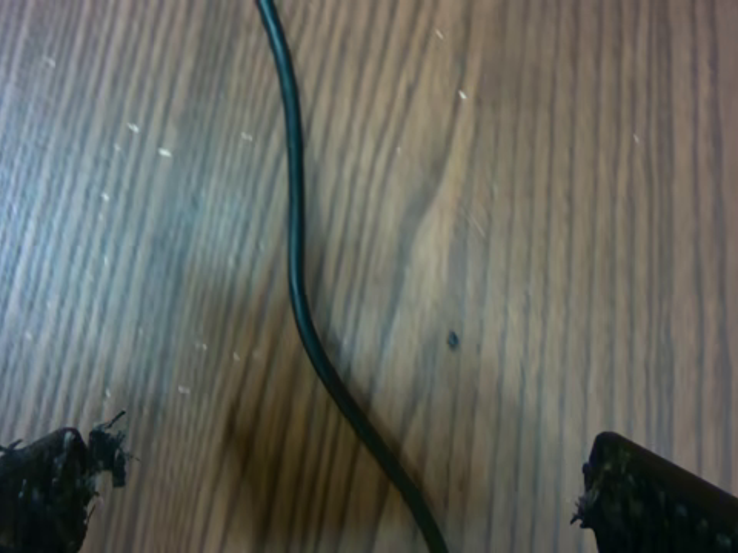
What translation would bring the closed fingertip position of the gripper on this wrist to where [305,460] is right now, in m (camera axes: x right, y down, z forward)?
(-0.013, 0.017, 0.044)

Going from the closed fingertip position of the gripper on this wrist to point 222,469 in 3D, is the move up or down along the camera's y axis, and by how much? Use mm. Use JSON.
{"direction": "down", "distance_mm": 18}

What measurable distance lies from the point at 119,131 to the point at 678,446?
0.629 feet

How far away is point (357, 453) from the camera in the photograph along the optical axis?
14.1 centimetres

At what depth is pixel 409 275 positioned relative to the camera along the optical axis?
0.146m

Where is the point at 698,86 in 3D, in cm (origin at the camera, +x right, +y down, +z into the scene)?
(10.7, -6.2, 16.5)

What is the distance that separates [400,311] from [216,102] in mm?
79

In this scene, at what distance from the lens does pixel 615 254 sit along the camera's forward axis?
158 millimetres

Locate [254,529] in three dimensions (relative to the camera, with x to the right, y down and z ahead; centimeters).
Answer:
(-3.2, 7.0, 13.6)

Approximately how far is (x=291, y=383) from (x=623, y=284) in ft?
0.348

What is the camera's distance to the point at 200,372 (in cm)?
13.4

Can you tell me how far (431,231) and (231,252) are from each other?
0.058m

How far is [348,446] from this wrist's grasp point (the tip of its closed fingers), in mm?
48

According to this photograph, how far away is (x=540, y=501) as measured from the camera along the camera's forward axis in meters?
0.151

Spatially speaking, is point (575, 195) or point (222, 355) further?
point (575, 195)

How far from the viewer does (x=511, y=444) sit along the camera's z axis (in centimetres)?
15.0

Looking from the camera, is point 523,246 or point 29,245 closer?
point 29,245

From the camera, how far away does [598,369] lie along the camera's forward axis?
0.156 m

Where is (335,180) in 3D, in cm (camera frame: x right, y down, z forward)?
(-1.0, -2.7, 14.3)

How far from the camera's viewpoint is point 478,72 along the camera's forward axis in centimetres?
15.1

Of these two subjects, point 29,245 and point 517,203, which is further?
point 517,203

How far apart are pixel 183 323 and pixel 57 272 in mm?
36

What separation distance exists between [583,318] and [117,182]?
0.141m

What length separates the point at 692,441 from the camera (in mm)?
161

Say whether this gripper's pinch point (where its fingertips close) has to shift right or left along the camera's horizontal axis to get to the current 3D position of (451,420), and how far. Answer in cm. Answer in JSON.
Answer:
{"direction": "right", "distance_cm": 2.8}
